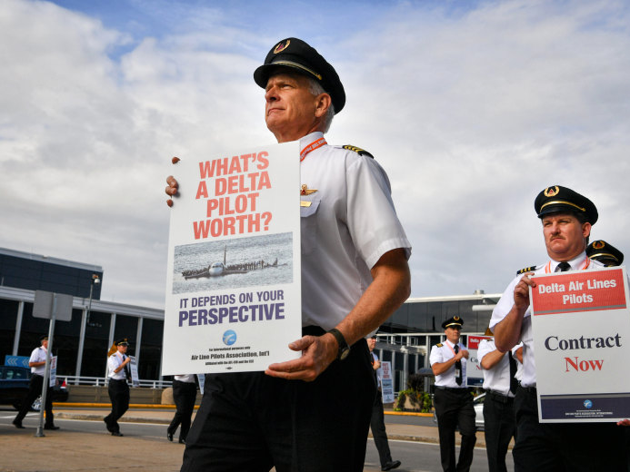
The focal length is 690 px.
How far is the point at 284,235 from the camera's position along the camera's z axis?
2096 mm

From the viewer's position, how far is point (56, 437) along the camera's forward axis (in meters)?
11.2

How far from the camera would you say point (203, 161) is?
7.74 feet

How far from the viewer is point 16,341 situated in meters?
35.1

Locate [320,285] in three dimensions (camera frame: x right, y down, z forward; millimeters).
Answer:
(18, 161, 2264)

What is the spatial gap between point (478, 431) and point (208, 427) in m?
20.2

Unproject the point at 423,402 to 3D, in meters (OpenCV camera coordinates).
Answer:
(4.88, 7.53, 31.32)

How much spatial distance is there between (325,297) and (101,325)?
38.5 meters

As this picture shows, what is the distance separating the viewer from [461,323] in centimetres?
1057

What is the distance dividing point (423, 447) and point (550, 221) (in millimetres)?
10774

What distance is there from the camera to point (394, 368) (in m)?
45.8

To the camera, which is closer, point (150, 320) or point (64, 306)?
point (64, 306)

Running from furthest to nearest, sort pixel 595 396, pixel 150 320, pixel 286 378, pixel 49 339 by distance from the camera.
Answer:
pixel 150 320 → pixel 49 339 → pixel 595 396 → pixel 286 378

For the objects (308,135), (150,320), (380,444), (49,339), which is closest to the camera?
(308,135)

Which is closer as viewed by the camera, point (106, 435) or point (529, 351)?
point (529, 351)

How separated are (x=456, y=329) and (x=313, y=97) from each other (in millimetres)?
8312

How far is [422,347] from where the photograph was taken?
46.2 meters

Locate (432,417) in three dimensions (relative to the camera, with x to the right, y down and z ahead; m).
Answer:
(4.80, 7.43, 28.43)

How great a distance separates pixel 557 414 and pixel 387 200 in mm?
1820

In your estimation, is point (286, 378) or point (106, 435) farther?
point (106, 435)

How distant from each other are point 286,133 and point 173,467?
6577 millimetres

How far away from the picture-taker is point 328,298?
2.24 meters

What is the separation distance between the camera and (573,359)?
11.7 feet
